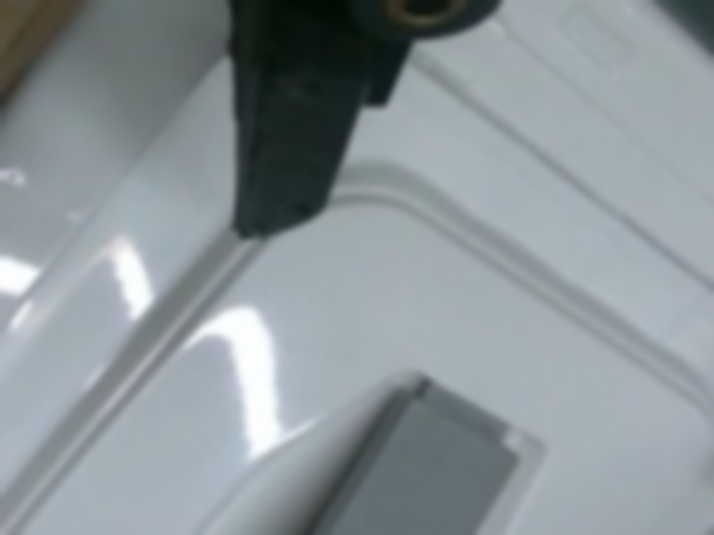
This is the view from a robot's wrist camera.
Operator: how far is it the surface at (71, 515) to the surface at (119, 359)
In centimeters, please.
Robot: 2.6
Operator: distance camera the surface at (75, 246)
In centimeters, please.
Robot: 10.4
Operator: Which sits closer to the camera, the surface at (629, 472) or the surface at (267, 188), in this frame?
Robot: surface at (267, 188)
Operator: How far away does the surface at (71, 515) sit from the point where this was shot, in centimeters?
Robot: 12.7
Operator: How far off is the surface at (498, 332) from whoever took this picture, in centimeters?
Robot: 13.8
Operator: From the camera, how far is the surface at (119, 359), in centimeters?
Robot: 11.8
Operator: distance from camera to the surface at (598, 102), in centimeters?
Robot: 12.0
